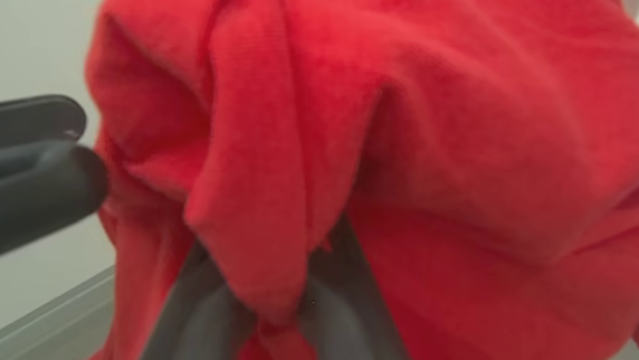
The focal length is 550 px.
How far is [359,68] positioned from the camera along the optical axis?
8.0 cm

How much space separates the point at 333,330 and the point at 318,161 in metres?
0.02

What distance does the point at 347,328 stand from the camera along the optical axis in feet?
0.24

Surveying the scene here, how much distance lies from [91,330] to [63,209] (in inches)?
31.33

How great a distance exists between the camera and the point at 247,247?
3.07 inches

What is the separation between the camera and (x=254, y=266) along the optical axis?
0.260 feet

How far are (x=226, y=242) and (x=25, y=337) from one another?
2.552 feet

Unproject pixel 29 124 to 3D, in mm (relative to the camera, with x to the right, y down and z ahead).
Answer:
(-59, -11, 109)

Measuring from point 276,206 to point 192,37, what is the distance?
26mm

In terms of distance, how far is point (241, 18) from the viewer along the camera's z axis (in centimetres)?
7.6

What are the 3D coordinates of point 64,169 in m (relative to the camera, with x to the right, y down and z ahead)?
(-0.037, -0.002, 0.077)

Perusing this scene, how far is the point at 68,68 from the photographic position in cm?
75.1

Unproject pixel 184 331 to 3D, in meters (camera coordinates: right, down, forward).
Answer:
(-0.018, 0.020, 0.074)

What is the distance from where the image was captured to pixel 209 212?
0.248ft

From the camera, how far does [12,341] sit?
0.71 metres

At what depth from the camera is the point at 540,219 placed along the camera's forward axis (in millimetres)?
89
